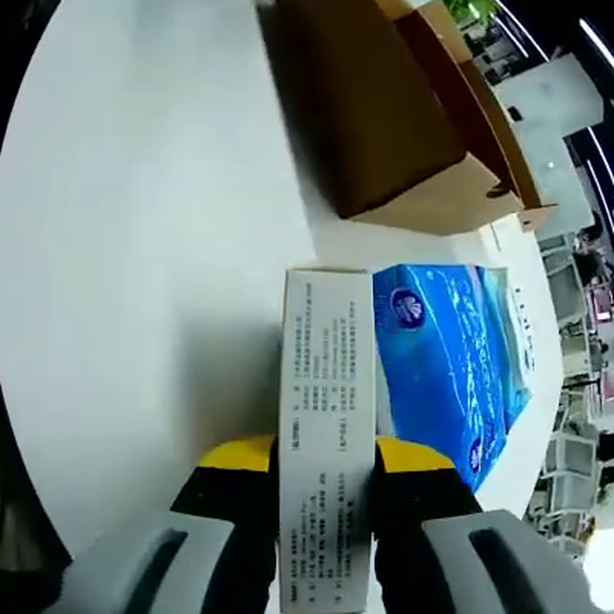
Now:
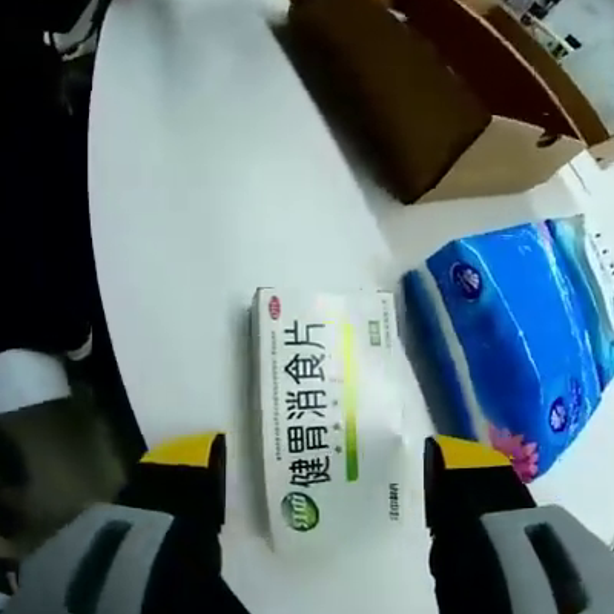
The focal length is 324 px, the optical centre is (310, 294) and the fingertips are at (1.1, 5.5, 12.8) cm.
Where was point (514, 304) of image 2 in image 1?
[448, 341]
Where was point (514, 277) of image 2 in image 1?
[448, 314]
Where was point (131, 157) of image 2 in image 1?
[73, 91]
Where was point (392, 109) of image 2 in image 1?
[357, 122]
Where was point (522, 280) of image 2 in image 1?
[455, 318]
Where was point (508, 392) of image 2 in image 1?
[434, 426]
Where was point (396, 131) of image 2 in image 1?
[354, 144]
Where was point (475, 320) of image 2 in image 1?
[409, 350]
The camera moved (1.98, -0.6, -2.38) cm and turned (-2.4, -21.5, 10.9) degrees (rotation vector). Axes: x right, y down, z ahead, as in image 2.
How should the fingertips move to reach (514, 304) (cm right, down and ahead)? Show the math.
Same point in image 1: (448, 341)
Lens distortion: too large to triangulate
Depth by eye ≈ 14.0 cm
Right of the camera ≈ 10.3 cm
Down from the camera ≈ 0.5 cm
From the fingertips = (right, down, depth) - fingertips = (10.3, 0.5, 14.0) - (1.1, 5.5, 12.8) = (9.2, -5.0, 1.2) cm
Between the fingers? no
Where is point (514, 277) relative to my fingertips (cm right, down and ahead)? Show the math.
Same point in image 1: (448, 314)
Lens distortion: too large to triangulate
Depth by eye ≈ 14.6 cm
Right of the camera ≈ 10.7 cm
Down from the camera ≈ -0.9 cm
From the fingertips = (right, down, depth) - fingertips = (10.7, -0.9, 14.6) - (1.1, 5.5, 12.8) = (9.6, -6.4, 1.8) cm
Between the fingers? no
